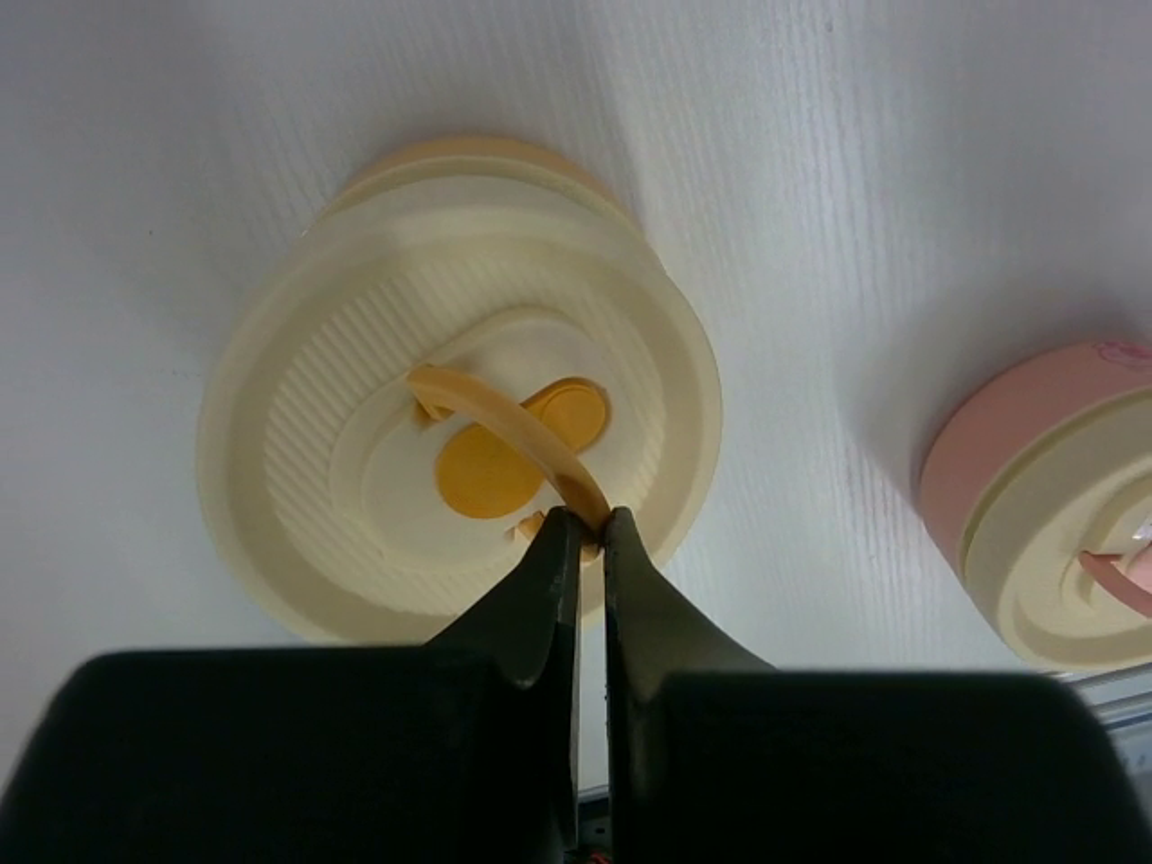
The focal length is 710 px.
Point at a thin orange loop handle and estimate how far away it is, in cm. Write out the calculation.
Position in the image: (513, 418)
Edge pixels: (416, 369), (609, 504)
Apparent span = √((609 − 416)² + (504 − 369)²) = 236 px
Actual span ≈ 4.9 cm
Depth = focal length × actual span ÷ apparent span = 710 × 4.9 ÷ 236 = 14.7 cm
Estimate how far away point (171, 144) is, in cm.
19.8
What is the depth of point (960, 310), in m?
0.253
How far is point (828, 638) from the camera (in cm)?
35.0
